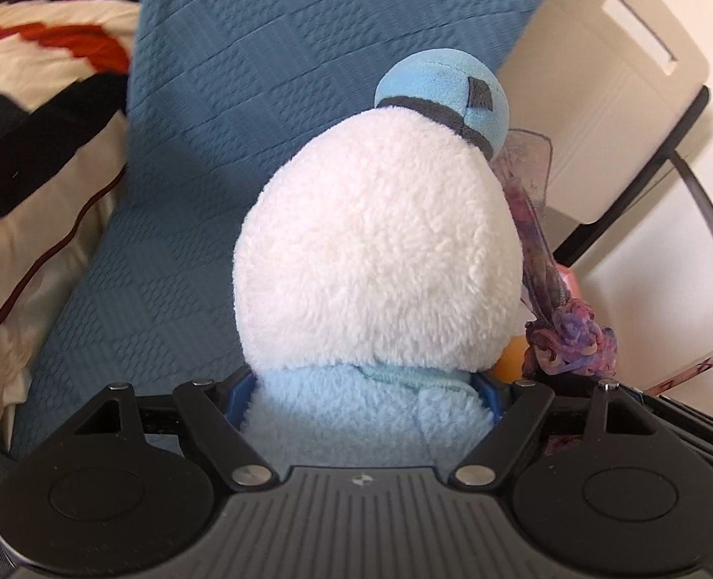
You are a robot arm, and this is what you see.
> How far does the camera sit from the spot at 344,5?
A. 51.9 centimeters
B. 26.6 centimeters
B
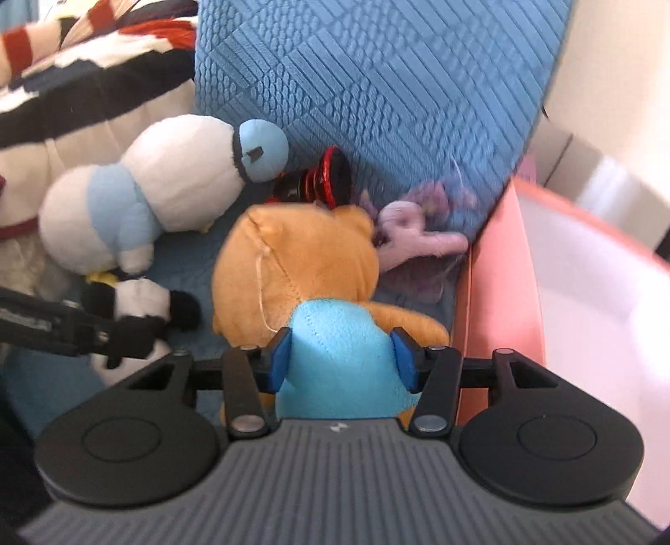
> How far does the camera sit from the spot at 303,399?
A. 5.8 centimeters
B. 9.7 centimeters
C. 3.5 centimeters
B
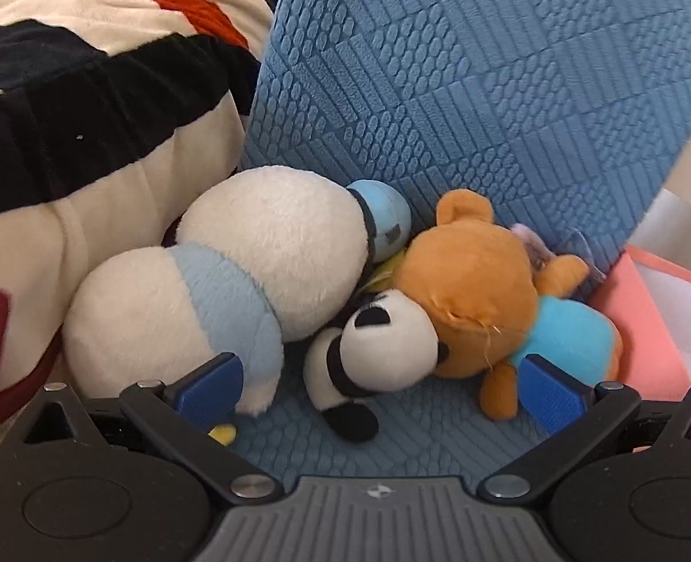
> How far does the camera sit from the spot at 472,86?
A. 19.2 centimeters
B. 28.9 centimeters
B
